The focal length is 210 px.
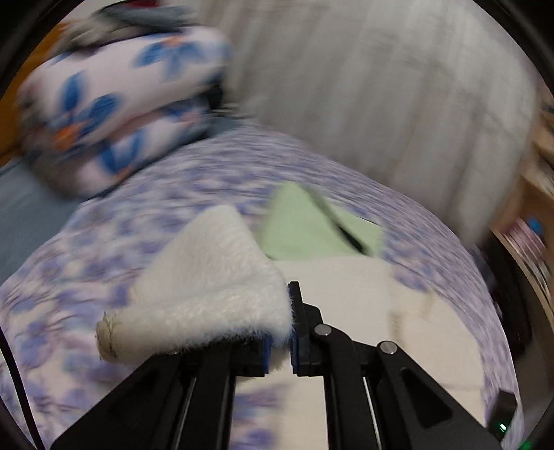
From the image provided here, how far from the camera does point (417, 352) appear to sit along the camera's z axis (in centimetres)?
28.9

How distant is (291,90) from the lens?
3.436 ft

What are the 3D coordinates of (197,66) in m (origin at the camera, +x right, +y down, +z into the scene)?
(-0.216, -0.465, 0.421)

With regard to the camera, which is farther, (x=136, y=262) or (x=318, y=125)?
(x=318, y=125)

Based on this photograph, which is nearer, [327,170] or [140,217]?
[140,217]

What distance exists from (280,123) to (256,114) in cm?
16.2

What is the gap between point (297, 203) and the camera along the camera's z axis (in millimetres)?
475

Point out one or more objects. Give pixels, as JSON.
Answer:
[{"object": "fluffy sleeve", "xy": [211, 287]}]

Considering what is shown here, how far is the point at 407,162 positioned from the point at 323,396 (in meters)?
1.345

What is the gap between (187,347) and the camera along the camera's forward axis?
6.1cm

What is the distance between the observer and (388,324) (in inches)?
12.62

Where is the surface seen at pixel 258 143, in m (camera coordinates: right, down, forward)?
(-0.073, -0.394, 0.859)

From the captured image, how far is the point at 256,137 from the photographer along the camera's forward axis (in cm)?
92.4

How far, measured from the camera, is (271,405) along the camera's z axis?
0.186 meters

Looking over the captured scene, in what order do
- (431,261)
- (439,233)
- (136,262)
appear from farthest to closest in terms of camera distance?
(439,233)
(431,261)
(136,262)

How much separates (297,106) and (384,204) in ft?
2.545

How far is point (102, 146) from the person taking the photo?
0.317 metres

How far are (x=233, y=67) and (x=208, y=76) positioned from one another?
60.7 cm
